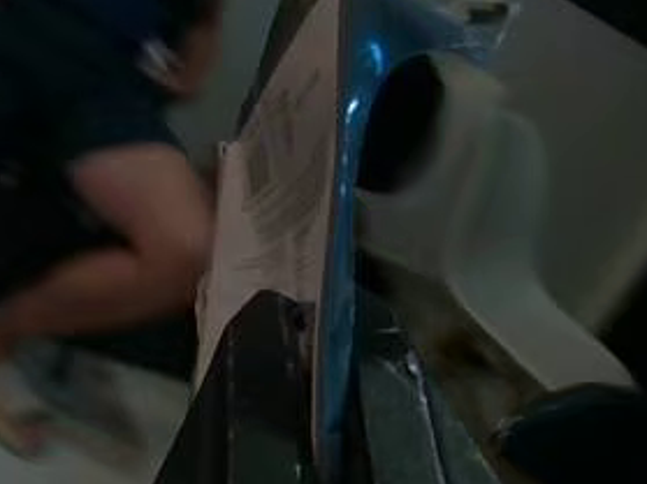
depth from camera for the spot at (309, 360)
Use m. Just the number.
0.081
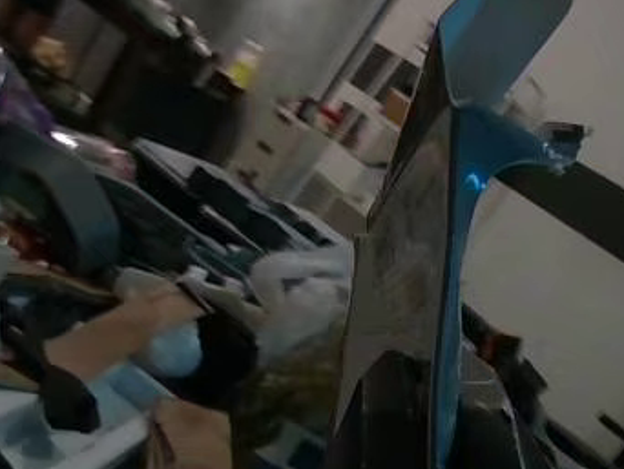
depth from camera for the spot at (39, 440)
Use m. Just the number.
0.284
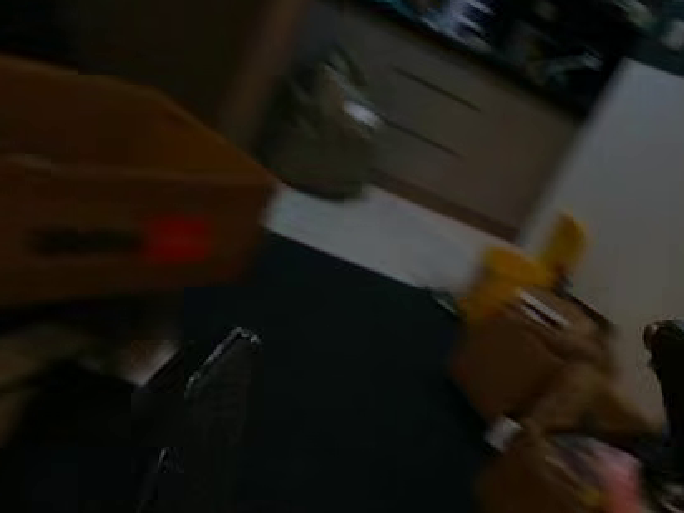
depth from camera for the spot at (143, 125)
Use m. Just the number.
1.065
